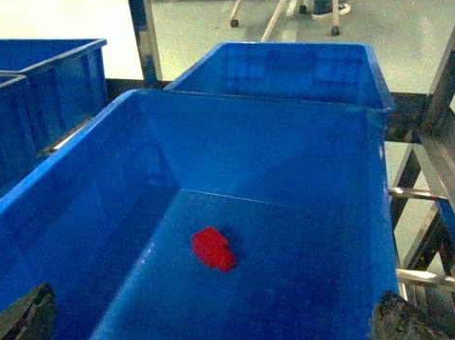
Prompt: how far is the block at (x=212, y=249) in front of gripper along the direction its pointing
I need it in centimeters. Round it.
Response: 31

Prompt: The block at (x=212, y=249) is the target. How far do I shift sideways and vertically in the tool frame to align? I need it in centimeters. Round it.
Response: right 3 and down 21

